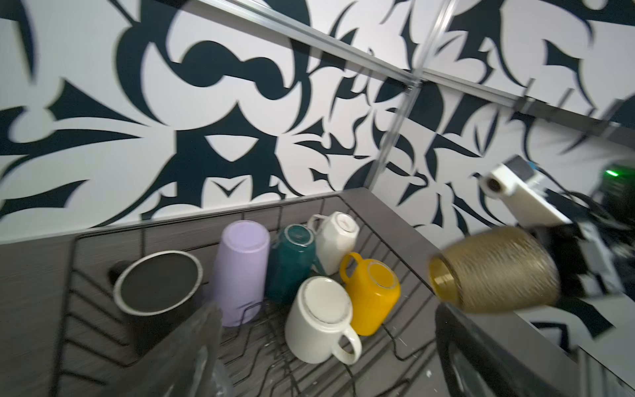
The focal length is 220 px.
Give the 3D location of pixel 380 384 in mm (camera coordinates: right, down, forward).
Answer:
(87, 290, 352)

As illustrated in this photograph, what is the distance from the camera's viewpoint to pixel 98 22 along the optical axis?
1.039 feet

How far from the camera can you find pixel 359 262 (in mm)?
404

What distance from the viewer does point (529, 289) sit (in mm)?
183

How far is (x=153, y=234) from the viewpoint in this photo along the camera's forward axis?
0.441 m

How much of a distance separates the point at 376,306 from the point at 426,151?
61.9cm

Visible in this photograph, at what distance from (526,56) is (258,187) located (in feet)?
2.623

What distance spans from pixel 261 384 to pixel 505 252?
33.4cm

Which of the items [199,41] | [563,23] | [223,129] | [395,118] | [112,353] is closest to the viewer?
[112,353]

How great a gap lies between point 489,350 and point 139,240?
0.539 m

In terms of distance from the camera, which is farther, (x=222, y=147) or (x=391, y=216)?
(x=391, y=216)

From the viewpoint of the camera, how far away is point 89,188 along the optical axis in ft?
1.322

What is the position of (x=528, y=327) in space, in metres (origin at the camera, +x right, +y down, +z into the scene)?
(0.514, 0.328, 0.563)

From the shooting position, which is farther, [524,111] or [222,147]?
[524,111]

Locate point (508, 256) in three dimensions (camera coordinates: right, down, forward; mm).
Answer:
(154, 53, 187)

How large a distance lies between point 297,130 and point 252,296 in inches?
16.85

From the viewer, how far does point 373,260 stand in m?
0.397

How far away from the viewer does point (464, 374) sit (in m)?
0.077

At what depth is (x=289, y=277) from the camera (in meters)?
0.352

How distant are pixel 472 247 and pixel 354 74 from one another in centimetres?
57.4

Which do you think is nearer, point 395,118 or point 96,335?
point 96,335

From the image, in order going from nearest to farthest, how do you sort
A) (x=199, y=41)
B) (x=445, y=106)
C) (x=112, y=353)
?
(x=112, y=353) < (x=199, y=41) < (x=445, y=106)

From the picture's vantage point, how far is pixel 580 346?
55.6 cm
